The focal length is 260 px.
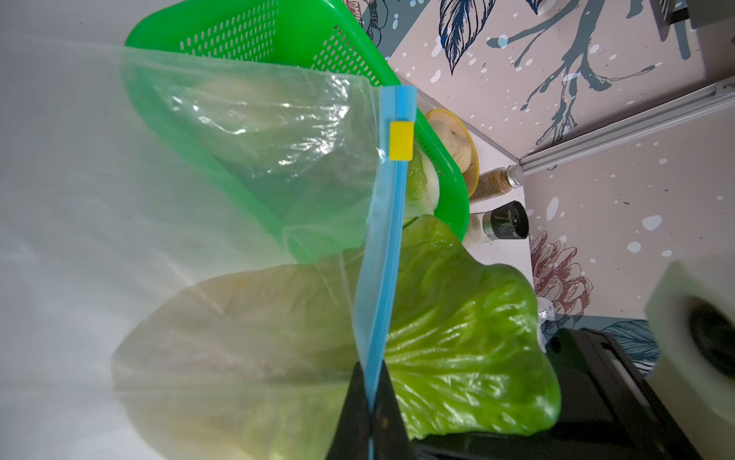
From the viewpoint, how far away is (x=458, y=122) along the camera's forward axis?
503 millimetres

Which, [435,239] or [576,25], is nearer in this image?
[435,239]

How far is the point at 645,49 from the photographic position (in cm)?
50.7

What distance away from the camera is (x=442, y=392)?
0.103m

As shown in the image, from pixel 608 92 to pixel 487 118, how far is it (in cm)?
26.1

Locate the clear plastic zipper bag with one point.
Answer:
[238, 167]

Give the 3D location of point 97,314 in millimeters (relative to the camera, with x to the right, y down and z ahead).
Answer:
(-229, 71, 219)

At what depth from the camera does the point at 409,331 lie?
104mm

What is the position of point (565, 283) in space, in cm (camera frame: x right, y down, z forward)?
(54.7, 14.9, 70.5)

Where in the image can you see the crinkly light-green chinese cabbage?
(457, 339)

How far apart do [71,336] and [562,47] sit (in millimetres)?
814

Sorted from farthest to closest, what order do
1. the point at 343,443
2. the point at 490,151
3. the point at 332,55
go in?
the point at 490,151 → the point at 332,55 → the point at 343,443

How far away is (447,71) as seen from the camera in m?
0.559

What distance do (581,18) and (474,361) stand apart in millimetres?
635

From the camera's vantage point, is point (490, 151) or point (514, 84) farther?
point (490, 151)

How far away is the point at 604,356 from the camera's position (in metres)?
0.127

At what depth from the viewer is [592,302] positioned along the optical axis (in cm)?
65.1

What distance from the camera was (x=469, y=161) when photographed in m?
0.496

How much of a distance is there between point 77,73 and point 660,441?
0.460 metres

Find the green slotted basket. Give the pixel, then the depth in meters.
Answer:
(247,36), 0.280 meters
